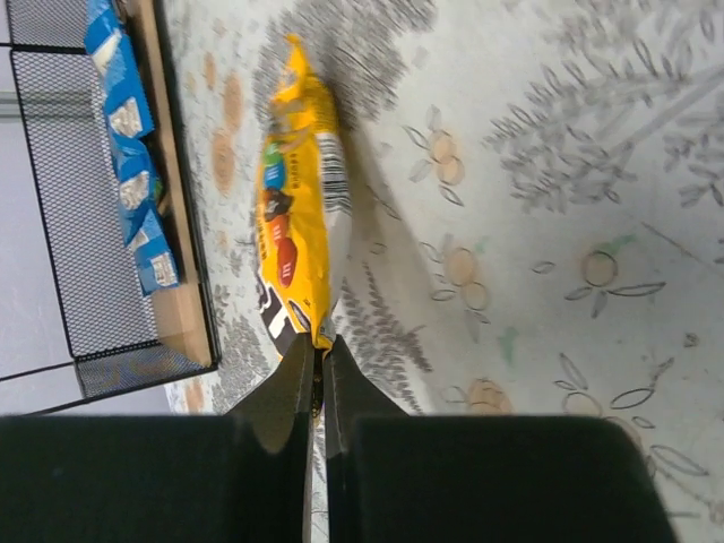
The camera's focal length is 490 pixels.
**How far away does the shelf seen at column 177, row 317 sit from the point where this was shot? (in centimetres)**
39.7

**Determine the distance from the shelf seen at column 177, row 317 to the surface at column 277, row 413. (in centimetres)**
34.5

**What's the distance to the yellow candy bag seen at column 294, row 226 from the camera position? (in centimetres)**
16.0

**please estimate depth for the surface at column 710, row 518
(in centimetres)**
10.5

